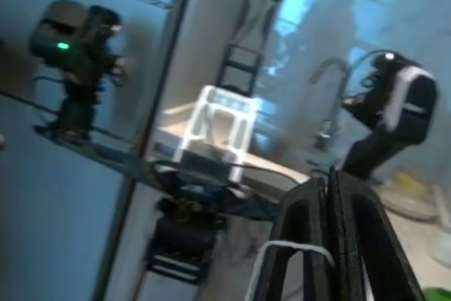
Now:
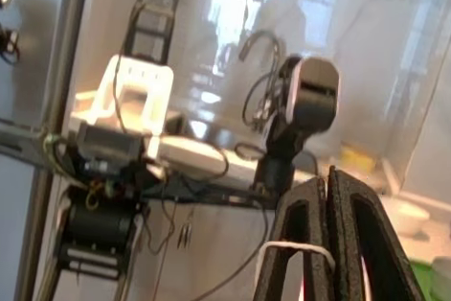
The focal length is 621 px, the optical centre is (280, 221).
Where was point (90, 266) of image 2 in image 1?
[173, 270]
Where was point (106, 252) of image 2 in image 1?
[188, 259]
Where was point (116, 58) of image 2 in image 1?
[208, 89]
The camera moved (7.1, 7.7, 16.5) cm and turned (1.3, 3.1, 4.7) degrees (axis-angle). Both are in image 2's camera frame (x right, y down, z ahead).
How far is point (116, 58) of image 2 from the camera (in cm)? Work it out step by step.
In image 1: (208, 89)
Lens distortion: small
With the camera's turn undone = (208, 89) rotated by (-1.3, -3.1, -4.7) degrees = (164, 110)
Shift in y = 110 - 58 = 52 px
Pixels from centre = 110 - 221 = -111 px
Depth = (focal length * move down - pixels from centre * move ahead) / shift = (621 * 7.7 - (-111) * 16.5) / 52 = (4781.7 - (-1831.5)) / 52 = 6613.2 / 52 = 127.2 cm
